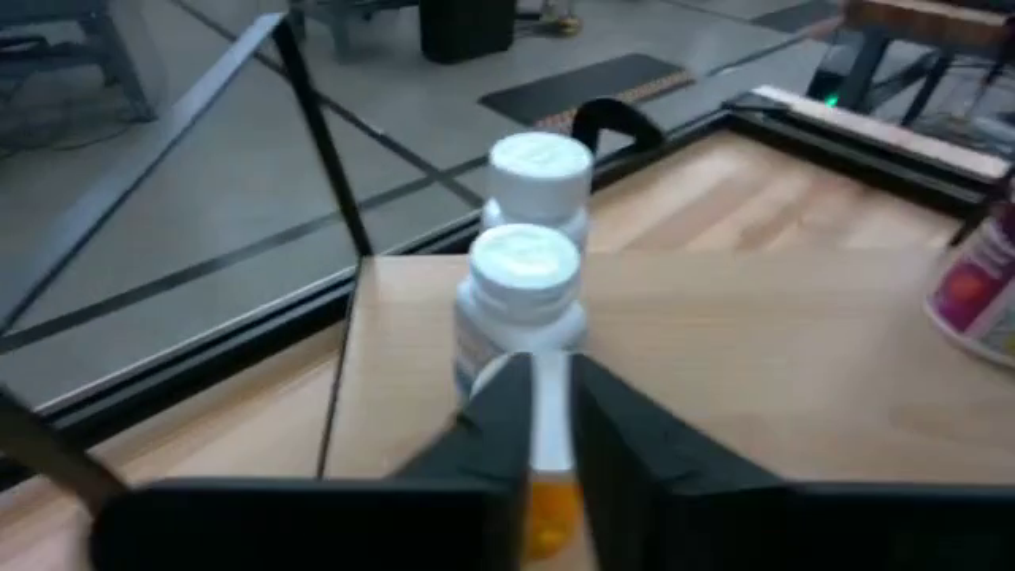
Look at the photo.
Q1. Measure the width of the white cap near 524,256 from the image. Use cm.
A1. Around 4cm, I'd say.

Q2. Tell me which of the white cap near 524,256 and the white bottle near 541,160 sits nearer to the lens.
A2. The white cap is closer to the camera.

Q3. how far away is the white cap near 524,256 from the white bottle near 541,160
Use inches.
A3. Somewhere around 2in.

